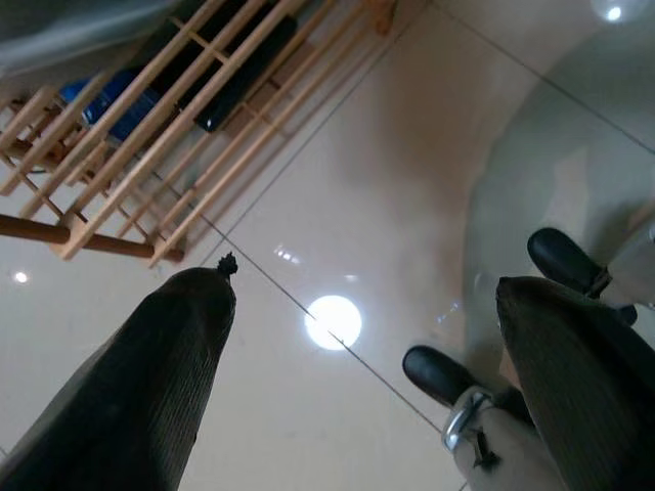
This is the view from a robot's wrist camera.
From the lens, the surface at (265, 383) is about 70 centimeters away.
In this image, the depth of the surface at (266, 268) is roughly 71 centimeters.
The picture puts the surface at (426, 403) at a depth of 65 centimeters.
Comparing how far the surface at (287, 191) and the surface at (530, 352) are from the camera, the nearer is the surface at (530, 352).
The picture puts the surface at (553, 83) at a depth of 68 centimeters.
The surface at (225, 54) lies at roughly 45 centimeters from the camera.
Between the surface at (265, 383) and the surface at (287, 191), the distance is 32 centimeters.
